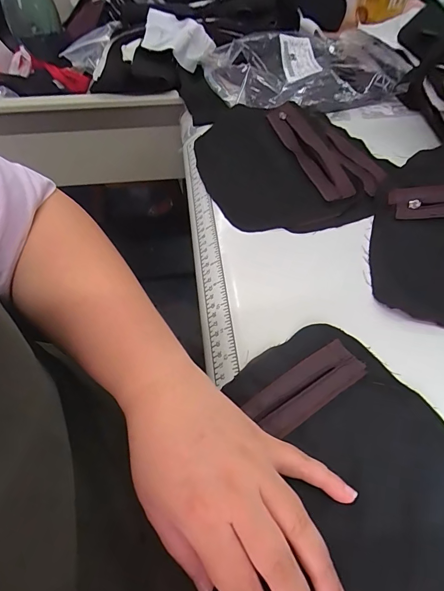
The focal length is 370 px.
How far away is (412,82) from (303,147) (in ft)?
0.663

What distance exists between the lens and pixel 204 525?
0.627ft

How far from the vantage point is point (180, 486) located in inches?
7.89

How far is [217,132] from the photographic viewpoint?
485 millimetres

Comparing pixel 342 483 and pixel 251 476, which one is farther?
pixel 342 483

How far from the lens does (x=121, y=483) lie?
0.956ft

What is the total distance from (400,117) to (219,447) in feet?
1.611

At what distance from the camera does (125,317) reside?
260 millimetres

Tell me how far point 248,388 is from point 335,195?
236 mm

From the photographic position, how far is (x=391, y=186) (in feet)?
1.279

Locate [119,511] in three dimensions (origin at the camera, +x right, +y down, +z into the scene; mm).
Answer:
(-76, 161, 276)

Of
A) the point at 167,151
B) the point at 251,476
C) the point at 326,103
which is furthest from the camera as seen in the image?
the point at 167,151

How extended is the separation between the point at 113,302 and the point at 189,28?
1.548ft

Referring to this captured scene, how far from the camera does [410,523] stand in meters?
0.221

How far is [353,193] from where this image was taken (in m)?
0.396

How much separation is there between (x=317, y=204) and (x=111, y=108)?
0.348m

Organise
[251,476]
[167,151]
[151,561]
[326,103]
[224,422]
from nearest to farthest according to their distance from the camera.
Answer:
[251,476]
[224,422]
[151,561]
[326,103]
[167,151]

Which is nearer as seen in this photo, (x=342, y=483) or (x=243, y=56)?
(x=342, y=483)

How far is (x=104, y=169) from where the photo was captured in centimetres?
64.3

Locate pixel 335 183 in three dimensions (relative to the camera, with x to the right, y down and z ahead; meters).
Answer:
(0.122, -0.120, 0.397)

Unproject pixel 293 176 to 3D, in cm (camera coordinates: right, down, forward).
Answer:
(8.0, -13.3, 41.3)

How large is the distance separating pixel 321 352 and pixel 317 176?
215mm

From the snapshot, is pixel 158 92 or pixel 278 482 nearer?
pixel 278 482
